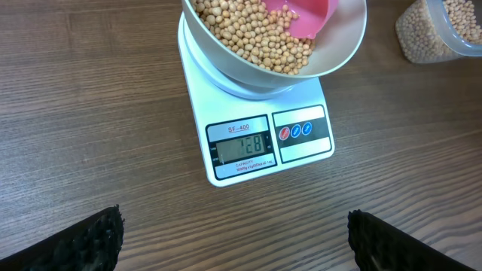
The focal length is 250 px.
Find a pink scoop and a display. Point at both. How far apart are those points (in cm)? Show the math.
Pink scoop: pixel (315, 10), depth ~ 22.4 cm
Display: pixel (236, 149), depth ~ 24.6 cm
Gap in the image plane ~ 14.8 cm
Depth gap = 24.6 - 22.4 = 2.2 cm
Straight-line distance = sqrt(gap in the image plane**2 + depth gap**2) = sqrt(14.8**2 + 2.2**2) = 15.0 cm
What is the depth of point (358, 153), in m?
0.31
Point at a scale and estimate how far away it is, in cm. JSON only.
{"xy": [265, 134], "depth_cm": 25.7}
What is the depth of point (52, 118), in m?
0.22
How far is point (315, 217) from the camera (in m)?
0.28
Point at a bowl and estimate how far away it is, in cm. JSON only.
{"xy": [339, 38], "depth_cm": 22.9}
